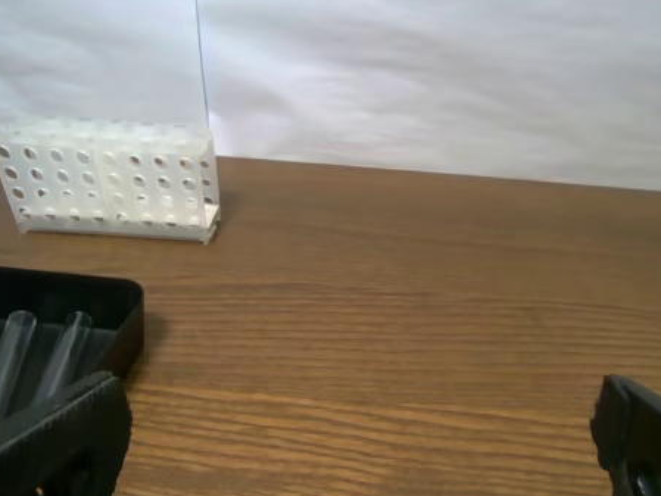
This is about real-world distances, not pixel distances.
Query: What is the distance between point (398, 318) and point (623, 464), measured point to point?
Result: 29.3 cm
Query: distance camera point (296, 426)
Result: 28.9 cm
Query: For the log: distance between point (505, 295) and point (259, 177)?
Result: 32.3 cm
